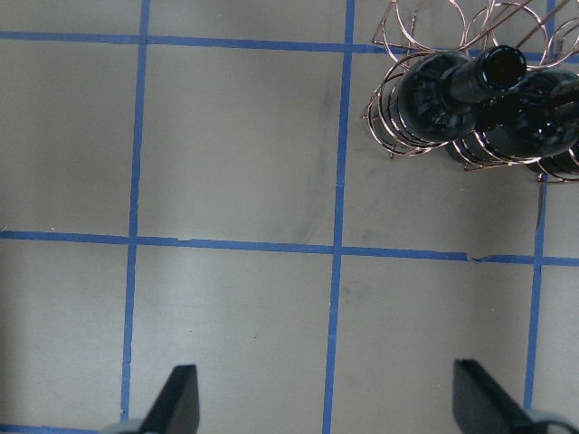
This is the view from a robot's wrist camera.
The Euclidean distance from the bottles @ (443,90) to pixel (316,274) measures 10.5 inches.
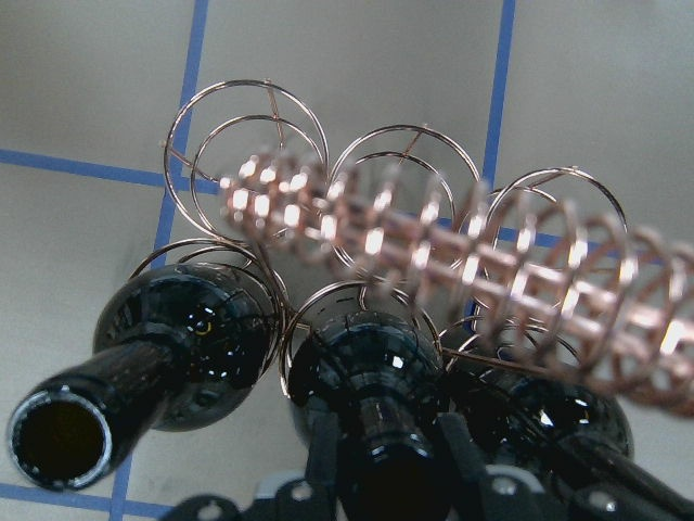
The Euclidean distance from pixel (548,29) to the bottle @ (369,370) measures 13.1 inches.
